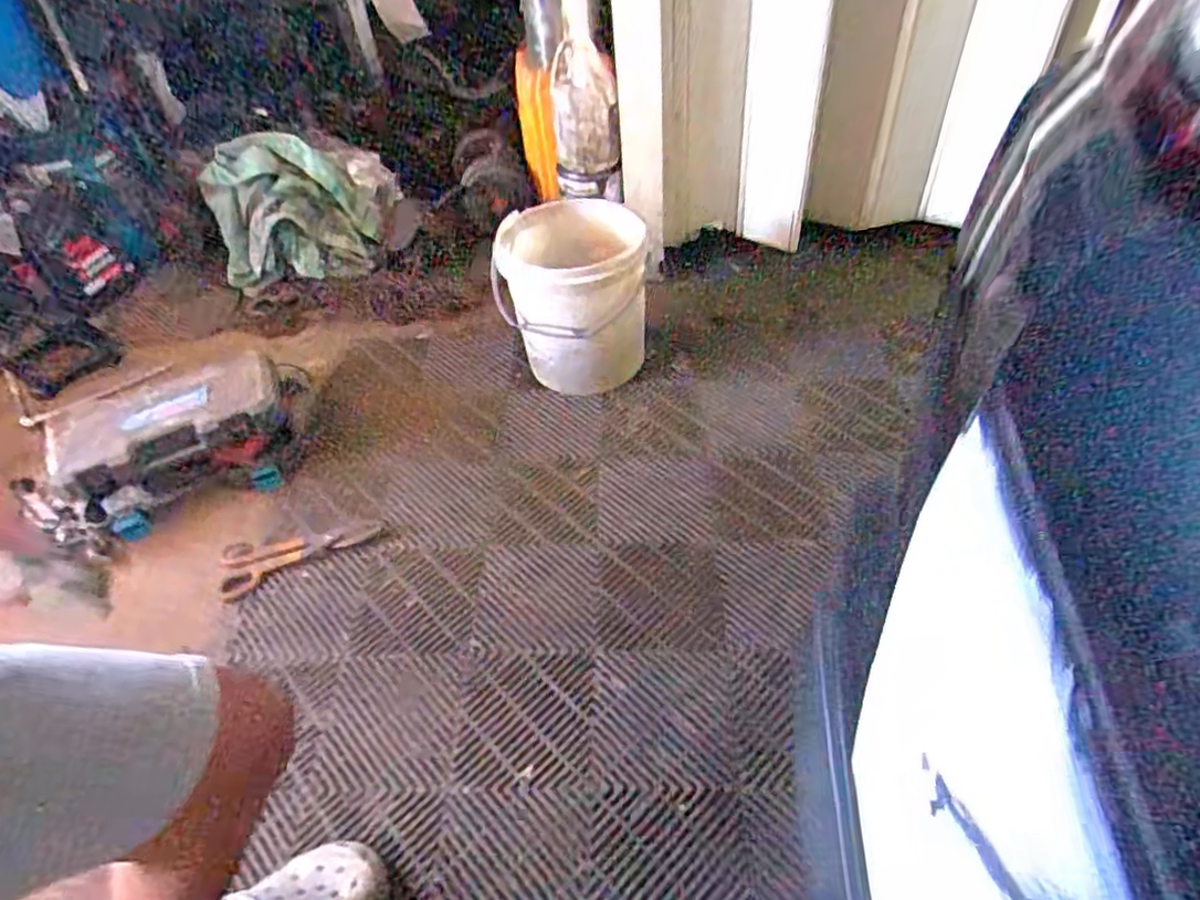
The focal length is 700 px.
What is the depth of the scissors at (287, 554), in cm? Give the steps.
Opposite edges: (220, 594), (382, 522)
Actual span across the view: about 32.6 cm
Span in the image = sqrt((382 - 220)^2 + (594 - 522)^2) = 177 px
Distance = focal length * actual span / span in the image = 700 * 32.6 / 177 = 128.9 cm
